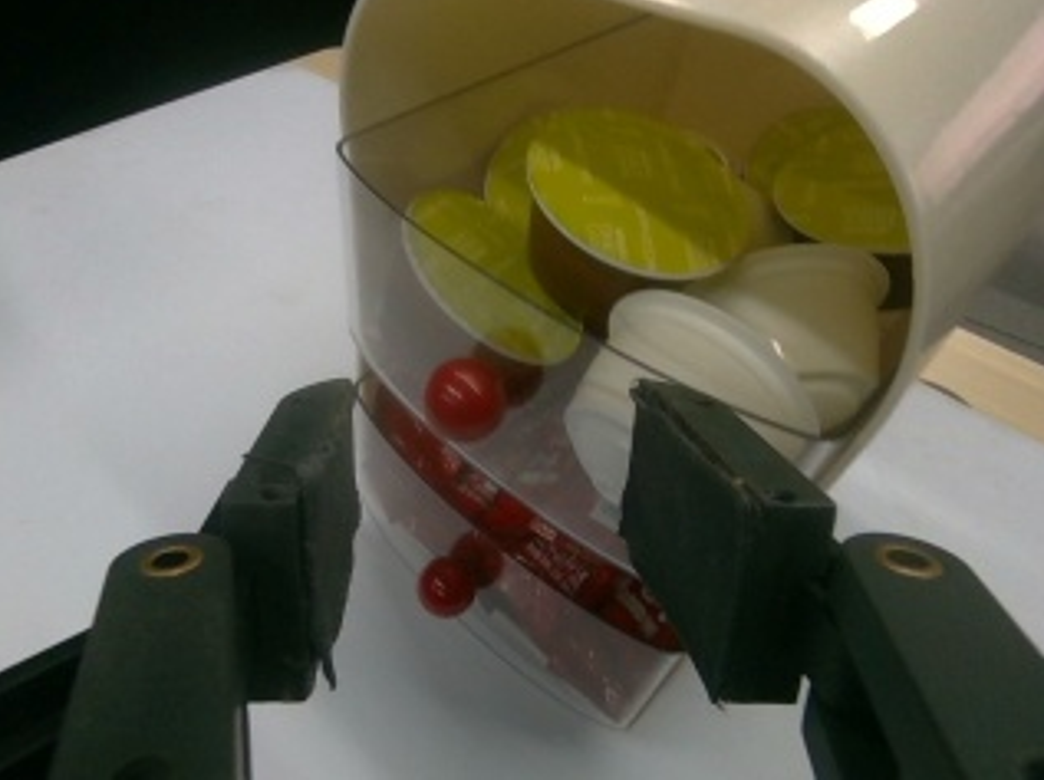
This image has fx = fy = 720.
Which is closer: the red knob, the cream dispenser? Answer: The cream dispenser
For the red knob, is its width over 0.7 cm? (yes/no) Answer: Yes
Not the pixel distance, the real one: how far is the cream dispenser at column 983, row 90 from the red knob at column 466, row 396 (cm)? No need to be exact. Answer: 10 cm
